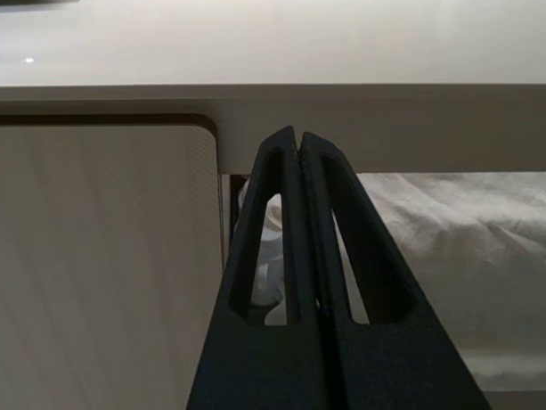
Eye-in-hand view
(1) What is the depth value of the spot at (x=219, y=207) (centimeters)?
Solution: 54.1 centimeters
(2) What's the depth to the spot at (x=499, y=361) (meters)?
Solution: 0.853 meters
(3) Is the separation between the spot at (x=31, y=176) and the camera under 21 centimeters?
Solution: nope
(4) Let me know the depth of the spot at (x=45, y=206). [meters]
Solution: 0.532 meters
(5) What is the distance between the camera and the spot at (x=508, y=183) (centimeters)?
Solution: 83.1 centimeters
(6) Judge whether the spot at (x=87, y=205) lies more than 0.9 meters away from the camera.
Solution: nope
